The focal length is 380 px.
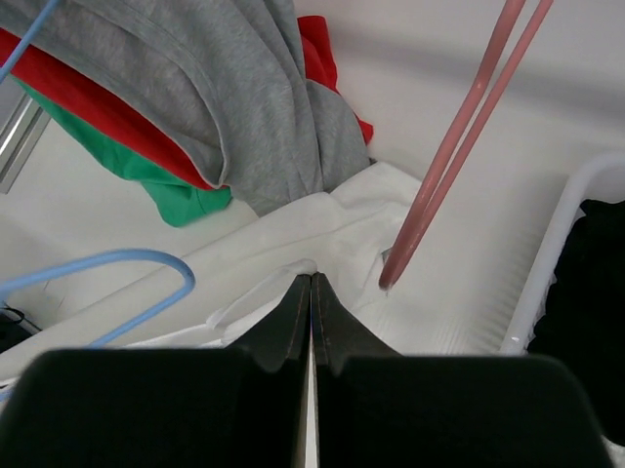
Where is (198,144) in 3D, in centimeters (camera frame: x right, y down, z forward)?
(-10.8, -8.9, 35.8)

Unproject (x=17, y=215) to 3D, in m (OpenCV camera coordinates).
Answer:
(-0.474, -0.037, 0.602)

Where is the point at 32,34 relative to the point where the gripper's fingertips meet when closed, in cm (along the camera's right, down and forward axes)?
(-15.9, -13.4, 6.6)

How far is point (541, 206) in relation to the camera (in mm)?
399

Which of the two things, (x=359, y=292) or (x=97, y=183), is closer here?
(x=359, y=292)

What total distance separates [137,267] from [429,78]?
452mm

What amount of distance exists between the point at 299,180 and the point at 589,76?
341 millimetres

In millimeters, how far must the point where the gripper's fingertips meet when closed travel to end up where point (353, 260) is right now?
266

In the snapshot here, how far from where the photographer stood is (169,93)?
318mm

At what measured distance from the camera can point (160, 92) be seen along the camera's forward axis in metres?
0.311

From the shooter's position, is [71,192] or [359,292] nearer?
[359,292]

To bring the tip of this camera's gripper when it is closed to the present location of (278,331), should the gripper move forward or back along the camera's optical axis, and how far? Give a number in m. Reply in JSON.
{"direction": "back", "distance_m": 0.060}

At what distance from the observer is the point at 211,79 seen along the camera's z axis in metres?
0.332

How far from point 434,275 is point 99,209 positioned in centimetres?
47.8

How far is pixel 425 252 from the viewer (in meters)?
0.421

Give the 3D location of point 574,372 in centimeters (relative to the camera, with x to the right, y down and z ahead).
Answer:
(21.3, 10.9, 30.7)

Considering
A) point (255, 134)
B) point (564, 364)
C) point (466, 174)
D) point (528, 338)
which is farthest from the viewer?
point (466, 174)

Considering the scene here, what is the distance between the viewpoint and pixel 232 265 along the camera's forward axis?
38.5 cm

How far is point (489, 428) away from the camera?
30mm

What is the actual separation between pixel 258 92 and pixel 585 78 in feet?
1.178

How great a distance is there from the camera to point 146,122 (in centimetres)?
38.7

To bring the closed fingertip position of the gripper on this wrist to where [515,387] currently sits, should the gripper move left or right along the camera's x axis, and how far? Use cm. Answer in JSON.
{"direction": "right", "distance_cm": 1.9}

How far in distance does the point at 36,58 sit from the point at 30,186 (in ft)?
1.312

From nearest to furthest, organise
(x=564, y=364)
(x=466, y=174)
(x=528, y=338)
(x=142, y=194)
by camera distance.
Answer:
1. (x=564, y=364)
2. (x=528, y=338)
3. (x=466, y=174)
4. (x=142, y=194)

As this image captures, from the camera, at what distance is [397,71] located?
480 mm

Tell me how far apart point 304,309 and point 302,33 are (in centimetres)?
49.6

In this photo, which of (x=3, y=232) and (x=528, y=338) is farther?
(x=3, y=232)
